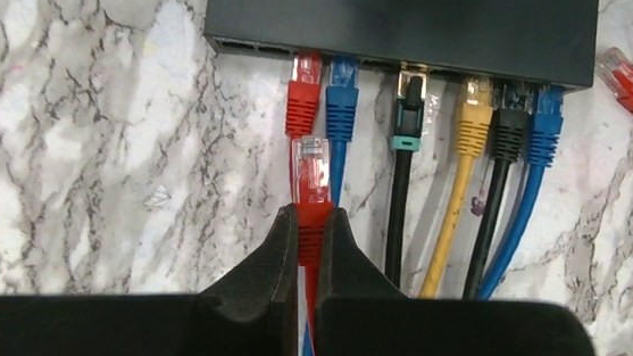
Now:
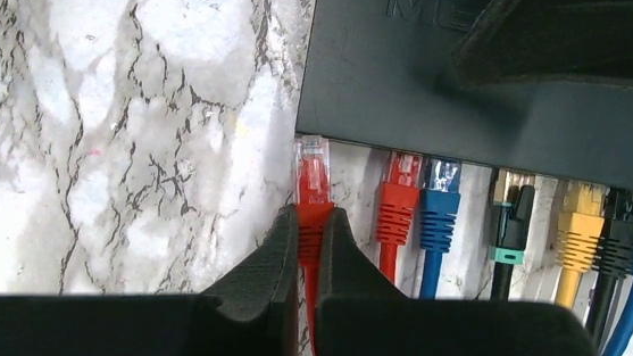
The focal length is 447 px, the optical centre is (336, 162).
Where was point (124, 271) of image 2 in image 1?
[42, 172]
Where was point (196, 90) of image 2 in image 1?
[109, 14]
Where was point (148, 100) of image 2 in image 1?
[66, 22]
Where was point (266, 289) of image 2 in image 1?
on the gripper
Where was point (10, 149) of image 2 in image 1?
out of view
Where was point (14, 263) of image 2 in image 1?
out of view
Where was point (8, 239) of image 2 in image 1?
out of view
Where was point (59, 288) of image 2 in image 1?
out of view
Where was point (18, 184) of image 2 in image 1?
out of view
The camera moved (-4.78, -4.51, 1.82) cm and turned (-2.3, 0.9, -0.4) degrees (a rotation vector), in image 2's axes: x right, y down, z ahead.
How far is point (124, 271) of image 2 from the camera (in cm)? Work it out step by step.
In image 1: (42, 172)
Lens distortion: small
Without the rotation = (42, 172) rotated by (2.3, -0.9, 0.4) degrees = (32, 152)
Disparity in y = 152 - 271 = -119 px
Pixels from centre = 152 - 162 = -10 px
Depth = (focal length · move down - pixels from centre · move ahead) / disparity = (447 · (-4.51) - (-10) · 1.82) / (-119) = (-2015.97 - (-18.2)) / (-119) = -1997.77 / (-119) = 16.8 cm
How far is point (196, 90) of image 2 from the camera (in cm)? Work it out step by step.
In image 1: (109, 14)
Lens distortion: small
Without the rotation = (109, 14) rotated by (2.3, -0.9, 0.4) degrees = (98, -9)
Disparity in y = -9 - 90 = -99 px
Pixels from centre = -9 - 162 = -171 px
Depth = (focal length · move down - pixels from centre · move ahead) / disparity = (447 · (-4.51) - (-171) · 1.82) / (-99) = (-2015.97 - (-311.22)) / (-99) = -1704.75 / (-99) = 17.2 cm
